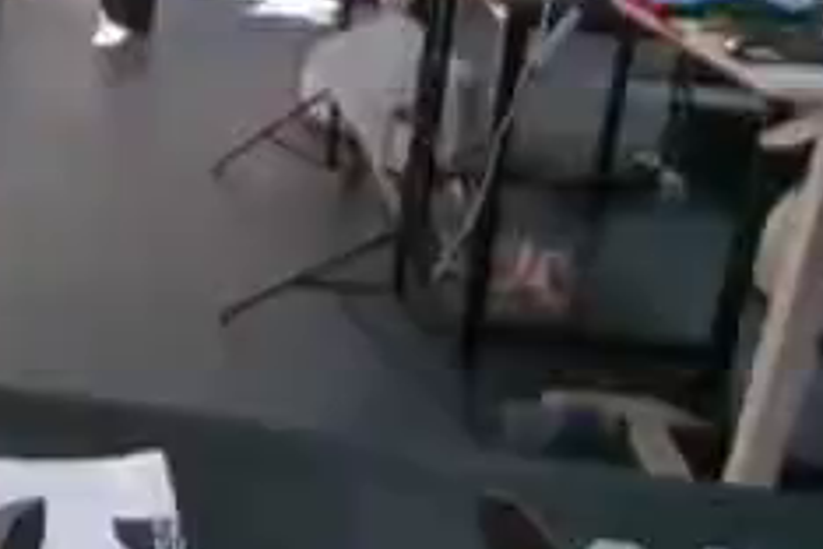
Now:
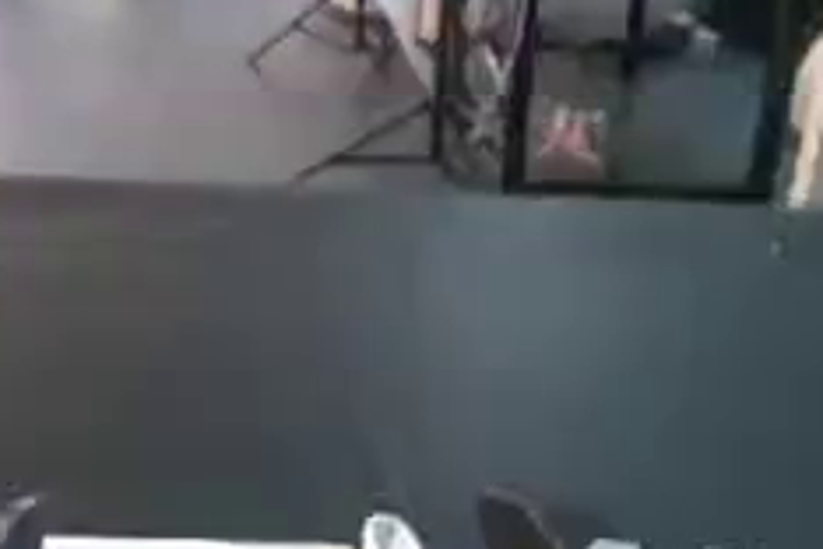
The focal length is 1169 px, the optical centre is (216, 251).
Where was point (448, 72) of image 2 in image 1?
[414, 207]
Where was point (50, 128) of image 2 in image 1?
[8, 219]
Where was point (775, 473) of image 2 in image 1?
out of view
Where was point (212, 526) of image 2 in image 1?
out of view
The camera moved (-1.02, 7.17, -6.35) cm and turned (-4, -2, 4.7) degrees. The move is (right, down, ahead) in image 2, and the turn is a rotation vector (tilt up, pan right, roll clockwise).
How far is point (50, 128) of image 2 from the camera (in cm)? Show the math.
Same point in image 1: (8, 219)
Lens distortion: small
Corrected for the turn = (8, 219) rotated by (4, 2, -4.7) degrees = (44, 153)
Disparity in y = 153 − 128 = 25 px
Pixels from centre = 153 − 251 = -98 px
Depth = (focal length × move down − pixels from centre × move ahead) / disparity = (1169 × 7.17 − (-98) × (-6.35)) / 25 = (8381.73 − 622.3) / 25 = 7759.43 / 25 = 310.4 cm
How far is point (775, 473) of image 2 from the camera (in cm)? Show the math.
Same point in image 1: out of view, so can't triangulate
Depth ≈ 40.0 cm
